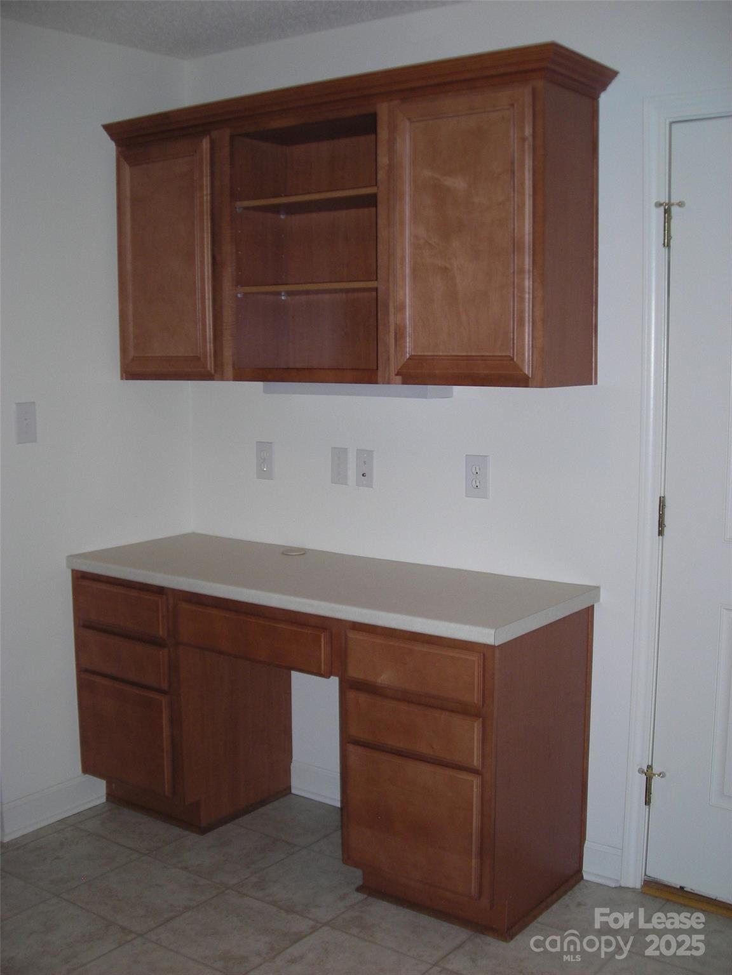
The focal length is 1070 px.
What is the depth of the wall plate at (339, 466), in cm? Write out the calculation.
Edge pixels: (339, 447), (339, 485)
Real size ≈ 12.1 cm
Size in the image = 485 − 447 = 38 px
Distance from the camera = focal length × real size ÷ size in the image = 1070 × 12.1 ÷ 38 = 340.7 cm
